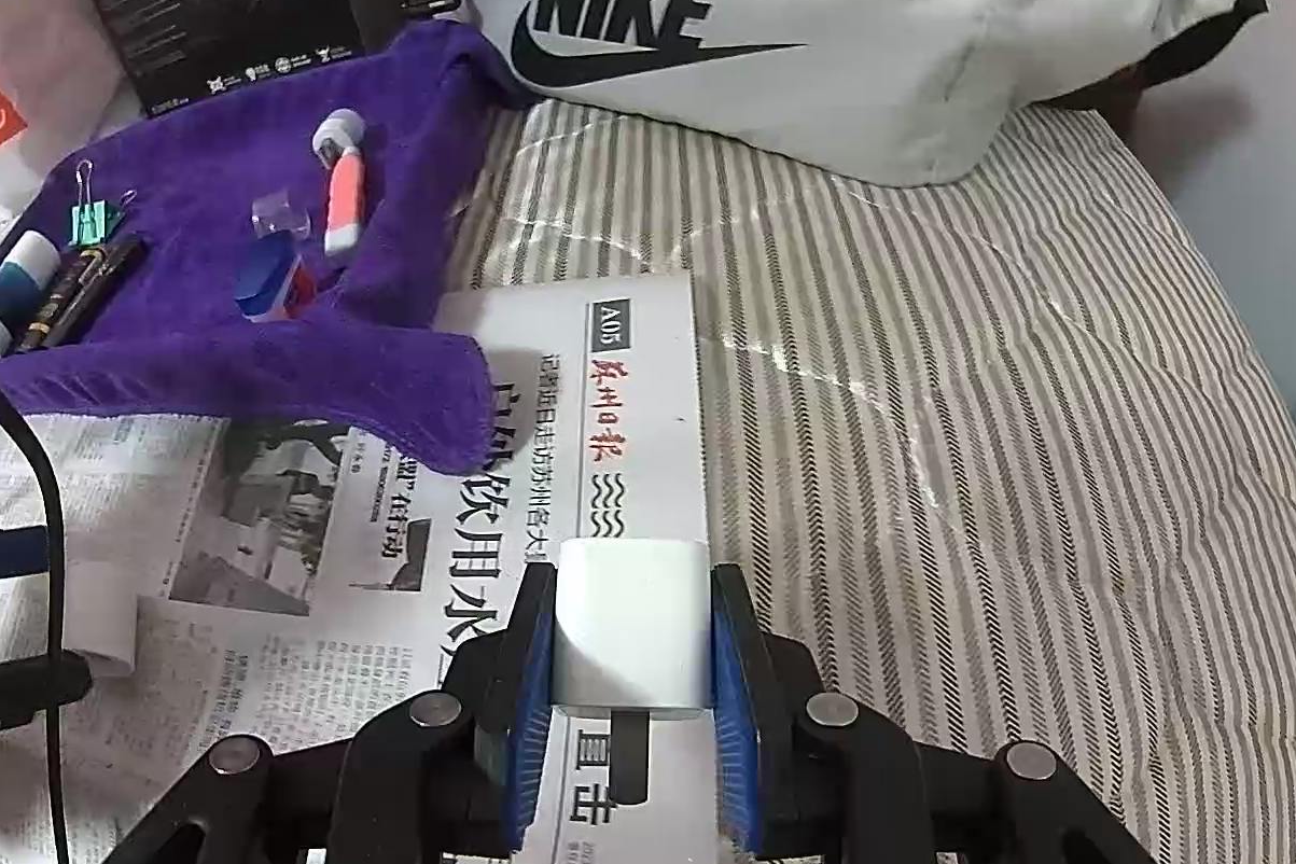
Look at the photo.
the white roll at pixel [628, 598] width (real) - 25 millimetres.
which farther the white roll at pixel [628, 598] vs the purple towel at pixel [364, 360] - The purple towel.
